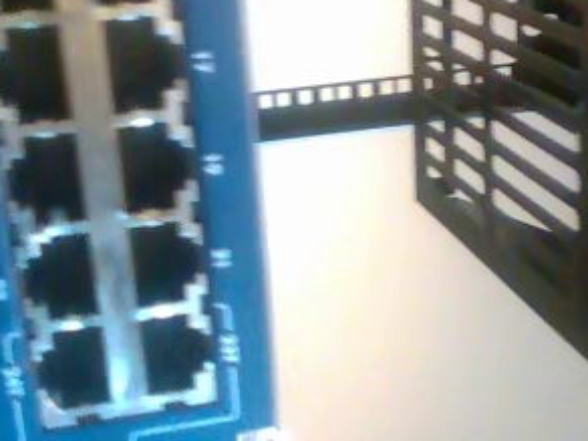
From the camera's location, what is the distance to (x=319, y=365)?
465.5 cm

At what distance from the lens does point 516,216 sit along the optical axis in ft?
1.69

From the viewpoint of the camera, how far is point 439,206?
61.6 centimetres

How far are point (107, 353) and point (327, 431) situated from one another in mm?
4757

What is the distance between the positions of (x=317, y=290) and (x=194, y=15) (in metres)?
4.32

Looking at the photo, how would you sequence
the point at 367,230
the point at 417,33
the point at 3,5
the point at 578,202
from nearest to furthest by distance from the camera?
the point at 3,5
the point at 578,202
the point at 417,33
the point at 367,230

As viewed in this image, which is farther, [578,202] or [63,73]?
[578,202]

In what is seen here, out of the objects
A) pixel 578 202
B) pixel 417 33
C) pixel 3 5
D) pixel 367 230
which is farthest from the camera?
pixel 367 230

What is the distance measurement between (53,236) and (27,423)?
0.03 meters

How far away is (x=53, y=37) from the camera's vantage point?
16.0 centimetres

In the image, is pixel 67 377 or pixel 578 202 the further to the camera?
pixel 578 202

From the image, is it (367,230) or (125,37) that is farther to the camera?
(367,230)

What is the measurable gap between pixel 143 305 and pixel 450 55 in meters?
0.42

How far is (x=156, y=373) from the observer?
0.584 ft

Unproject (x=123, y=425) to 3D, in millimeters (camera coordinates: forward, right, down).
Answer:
(179, -25, 30)

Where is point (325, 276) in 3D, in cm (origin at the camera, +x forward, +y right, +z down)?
(444.7, 11.3, 20.4)

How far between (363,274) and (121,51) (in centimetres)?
432.2

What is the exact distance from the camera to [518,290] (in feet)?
1.70

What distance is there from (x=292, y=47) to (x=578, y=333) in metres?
2.56

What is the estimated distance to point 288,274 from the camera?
4.36 m

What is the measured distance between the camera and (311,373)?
4676 millimetres

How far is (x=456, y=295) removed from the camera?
4.58m

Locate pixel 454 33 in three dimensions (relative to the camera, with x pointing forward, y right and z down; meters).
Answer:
(0.570, 0.073, -0.086)
